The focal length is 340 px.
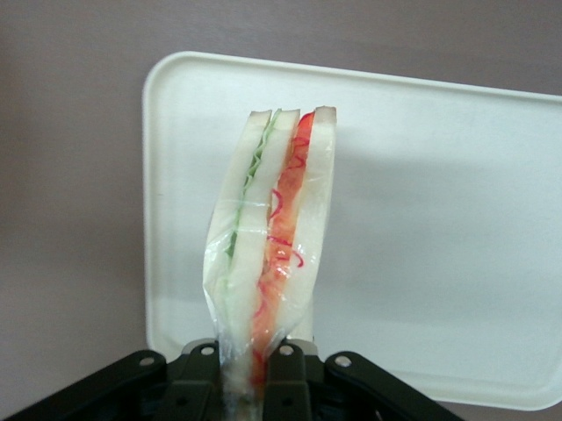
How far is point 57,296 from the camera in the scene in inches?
11.92

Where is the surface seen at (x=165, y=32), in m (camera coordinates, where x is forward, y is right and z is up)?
(0.233, -0.081, 0.126)

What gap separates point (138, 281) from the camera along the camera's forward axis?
0.968 feet

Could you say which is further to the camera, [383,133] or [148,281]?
[148,281]

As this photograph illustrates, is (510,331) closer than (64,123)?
No

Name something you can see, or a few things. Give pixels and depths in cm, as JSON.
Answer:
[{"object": "tray", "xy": [439, 220], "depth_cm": 26.6}, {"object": "sandwich", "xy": [270, 236], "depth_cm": 12.0}]

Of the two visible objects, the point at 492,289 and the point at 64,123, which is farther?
the point at 492,289

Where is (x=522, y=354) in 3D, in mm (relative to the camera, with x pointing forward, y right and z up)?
(302, 213, -125)

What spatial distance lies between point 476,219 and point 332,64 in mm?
162

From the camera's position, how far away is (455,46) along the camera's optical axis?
227 millimetres

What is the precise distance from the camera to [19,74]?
0.24 meters

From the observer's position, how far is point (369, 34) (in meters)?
0.23

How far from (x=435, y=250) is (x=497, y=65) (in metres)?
0.14

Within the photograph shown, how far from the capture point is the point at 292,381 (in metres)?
0.10

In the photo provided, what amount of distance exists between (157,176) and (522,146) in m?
0.27

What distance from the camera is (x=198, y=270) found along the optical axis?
287 mm

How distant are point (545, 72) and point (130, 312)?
1.225 feet

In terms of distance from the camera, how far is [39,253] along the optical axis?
11.42 inches
